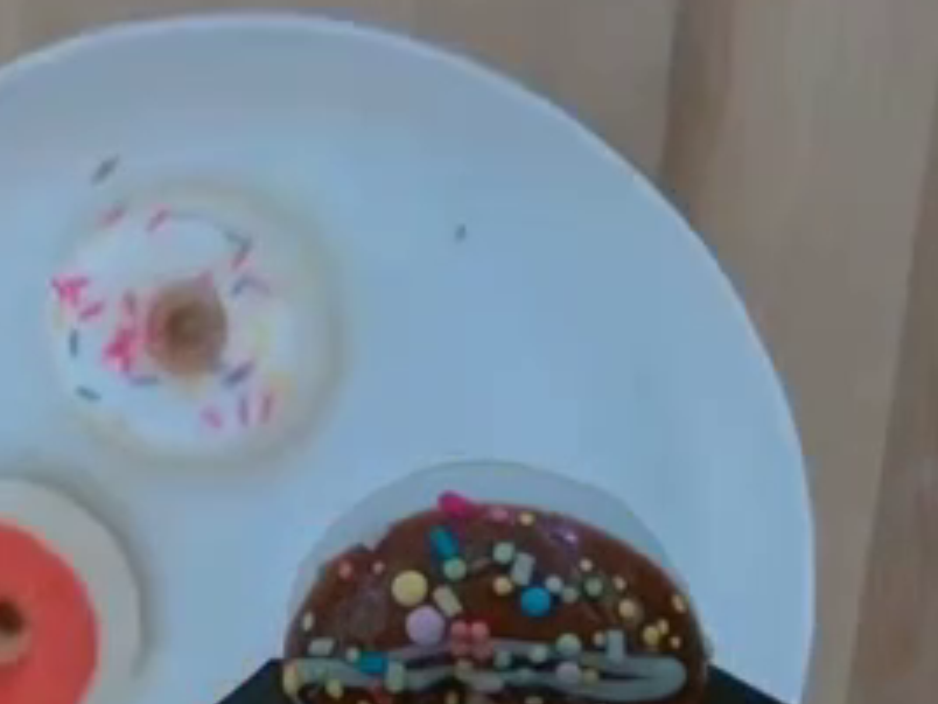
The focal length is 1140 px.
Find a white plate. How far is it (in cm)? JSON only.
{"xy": [544, 327], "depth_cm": 20.3}
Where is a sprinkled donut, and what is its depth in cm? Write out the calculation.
Pixel: (187, 288)
Edges: (50, 322), (330, 322)
Apparent span = 330 - 50 = 280 px
True span ~ 4.7 cm
Depth = focal length * true span / apparent span = 1140 * 4.7 / 280 = 19.1 cm
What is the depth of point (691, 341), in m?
0.19
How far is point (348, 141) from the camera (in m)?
0.20
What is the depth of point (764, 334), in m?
0.20
